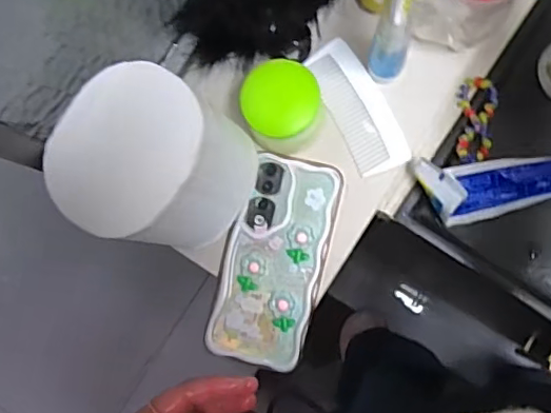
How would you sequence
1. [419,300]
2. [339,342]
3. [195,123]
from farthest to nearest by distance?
[419,300] → [339,342] → [195,123]

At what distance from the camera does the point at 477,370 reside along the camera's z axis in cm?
120.8

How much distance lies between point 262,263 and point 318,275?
45 mm

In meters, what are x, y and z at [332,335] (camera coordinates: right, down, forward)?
(0.124, 0.281, 1.278)

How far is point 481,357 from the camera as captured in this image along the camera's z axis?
1.260 m

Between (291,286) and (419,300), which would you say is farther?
(419,300)

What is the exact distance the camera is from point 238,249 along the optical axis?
0.467 meters

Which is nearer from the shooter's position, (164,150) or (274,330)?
(164,150)

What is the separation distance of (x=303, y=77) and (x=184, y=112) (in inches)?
4.53

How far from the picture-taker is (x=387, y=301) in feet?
5.721

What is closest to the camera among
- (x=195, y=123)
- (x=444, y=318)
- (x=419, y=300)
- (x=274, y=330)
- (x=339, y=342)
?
(x=195, y=123)

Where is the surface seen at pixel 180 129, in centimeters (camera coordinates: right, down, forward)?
(-5.7, -4.6, 35.5)

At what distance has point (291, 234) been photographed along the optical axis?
0.465 meters

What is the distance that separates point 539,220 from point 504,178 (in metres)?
0.054

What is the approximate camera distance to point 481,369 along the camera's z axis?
3.971 ft

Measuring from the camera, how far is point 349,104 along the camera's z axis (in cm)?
48.4

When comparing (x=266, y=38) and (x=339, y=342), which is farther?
(x=339, y=342)

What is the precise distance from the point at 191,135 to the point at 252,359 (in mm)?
196

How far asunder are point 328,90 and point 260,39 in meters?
0.070

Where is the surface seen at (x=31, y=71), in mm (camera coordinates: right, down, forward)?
(-140, -78, 342)

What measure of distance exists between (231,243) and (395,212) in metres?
0.172

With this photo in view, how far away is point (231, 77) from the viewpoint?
0.490 metres

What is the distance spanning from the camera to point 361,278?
5.657 ft
